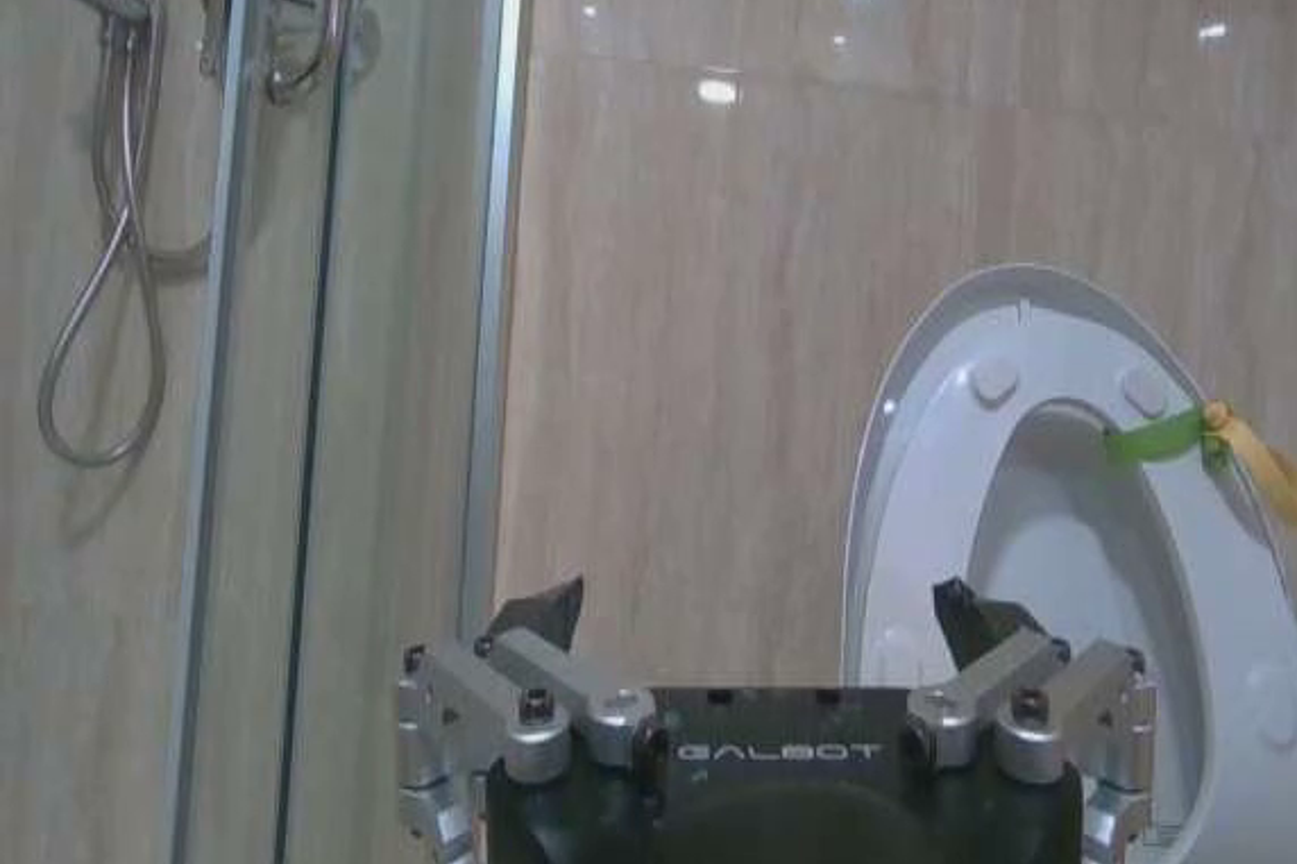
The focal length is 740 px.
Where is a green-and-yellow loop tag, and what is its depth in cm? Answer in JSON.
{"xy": [1211, 429], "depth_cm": 60.4}
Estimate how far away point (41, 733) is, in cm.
91.0
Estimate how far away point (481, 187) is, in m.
0.922
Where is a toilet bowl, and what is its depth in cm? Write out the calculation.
Position in the image: (989, 486)
Edges: (844, 586), (1282, 586)
Span in pixels = 1282 - 844 = 438 px
Actual span ≈ 36.0 cm
Distance from the camera = focal length · actual span / span in pixels = 740 · 36.0 / 438 = 60.8 cm
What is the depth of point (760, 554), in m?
0.944
